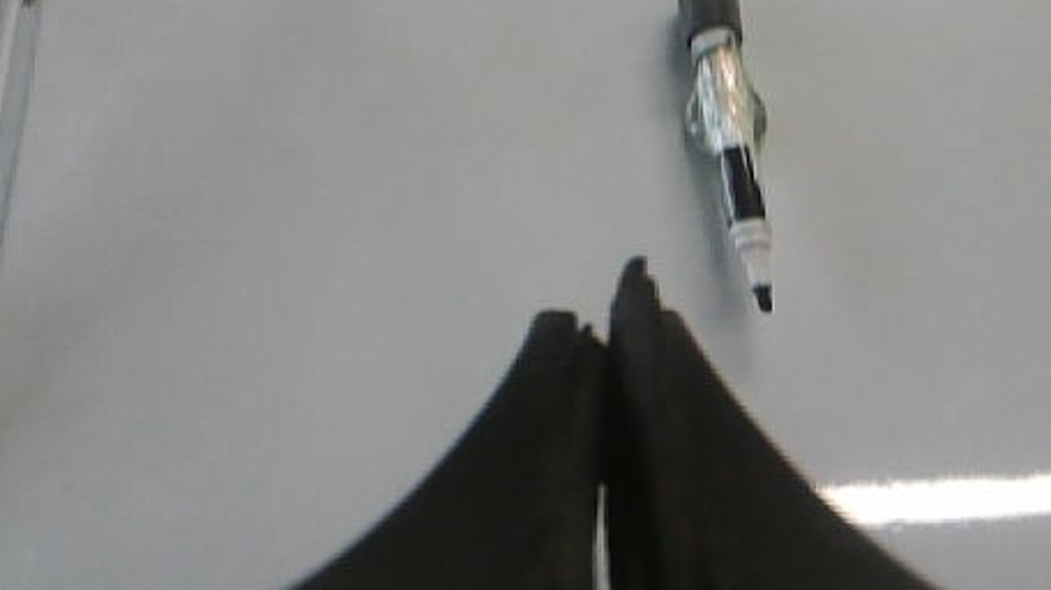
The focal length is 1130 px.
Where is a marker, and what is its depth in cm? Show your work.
Location: (727, 109)
Edges: (695, 138), (762, 134)
Apparent span = √((762 - 695)² + (138 - 134)²) = 67 px
Real span ≈ 2.5 cm
Distance from the camera = focal length · real span / apparent span = 1130 · 2.5 / 67 = 42.2 cm
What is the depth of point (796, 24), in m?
0.448
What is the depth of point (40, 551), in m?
0.393
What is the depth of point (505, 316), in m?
0.412
